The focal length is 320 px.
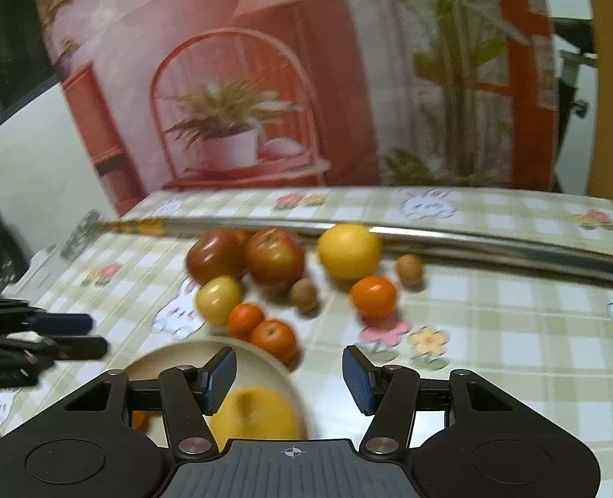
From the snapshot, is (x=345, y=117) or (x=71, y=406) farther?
(x=345, y=117)

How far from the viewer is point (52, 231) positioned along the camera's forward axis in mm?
1158

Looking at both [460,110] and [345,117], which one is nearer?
[460,110]

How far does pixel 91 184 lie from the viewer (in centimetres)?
116.8

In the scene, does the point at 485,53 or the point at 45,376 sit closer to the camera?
the point at 45,376

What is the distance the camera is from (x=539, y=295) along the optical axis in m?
0.23

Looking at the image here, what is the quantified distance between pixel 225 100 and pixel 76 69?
0.50 m

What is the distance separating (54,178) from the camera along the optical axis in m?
1.08

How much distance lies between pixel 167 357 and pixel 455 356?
0.765 ft

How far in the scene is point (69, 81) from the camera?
0.63 metres

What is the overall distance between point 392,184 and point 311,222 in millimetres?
369

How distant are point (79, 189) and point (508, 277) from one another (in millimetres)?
1531

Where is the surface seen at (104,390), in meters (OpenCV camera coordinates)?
(-0.056, 0.039, 0.069)

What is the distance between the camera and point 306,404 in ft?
0.68

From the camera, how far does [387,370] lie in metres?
0.09

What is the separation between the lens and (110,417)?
0.183ft

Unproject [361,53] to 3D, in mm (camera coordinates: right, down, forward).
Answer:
(105, -365, 504)
